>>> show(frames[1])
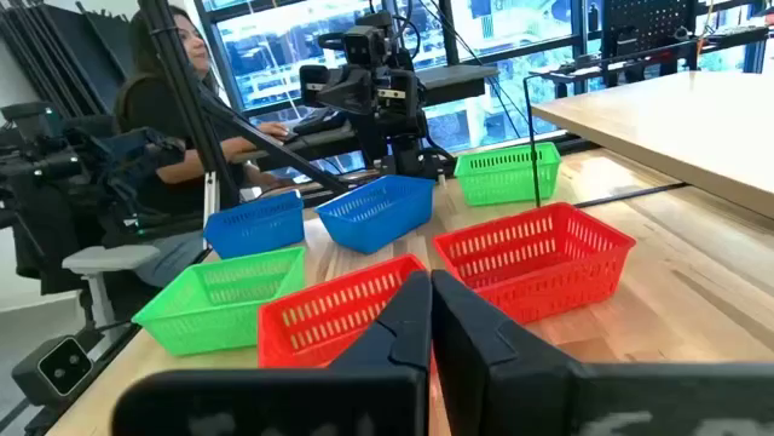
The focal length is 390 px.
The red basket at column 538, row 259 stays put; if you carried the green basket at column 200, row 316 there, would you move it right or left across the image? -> Right
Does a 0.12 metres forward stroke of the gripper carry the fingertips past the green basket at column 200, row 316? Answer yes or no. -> No
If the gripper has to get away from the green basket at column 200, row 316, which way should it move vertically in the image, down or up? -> Up
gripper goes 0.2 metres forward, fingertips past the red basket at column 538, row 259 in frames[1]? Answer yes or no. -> No
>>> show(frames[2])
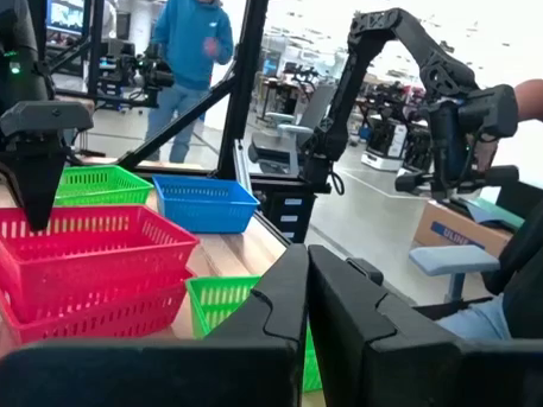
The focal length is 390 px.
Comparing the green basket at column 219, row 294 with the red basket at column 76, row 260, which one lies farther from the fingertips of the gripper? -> The green basket
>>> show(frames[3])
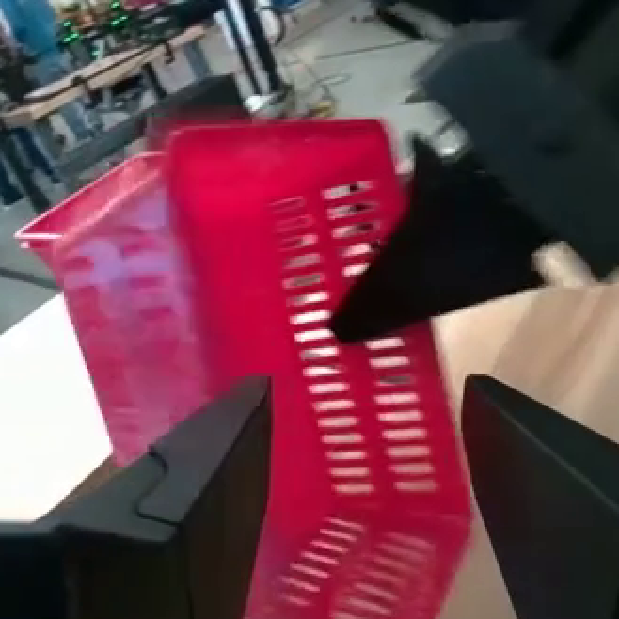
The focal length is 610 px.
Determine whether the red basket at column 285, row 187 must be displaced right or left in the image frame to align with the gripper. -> Right
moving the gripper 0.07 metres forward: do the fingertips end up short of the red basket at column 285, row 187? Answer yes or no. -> Yes
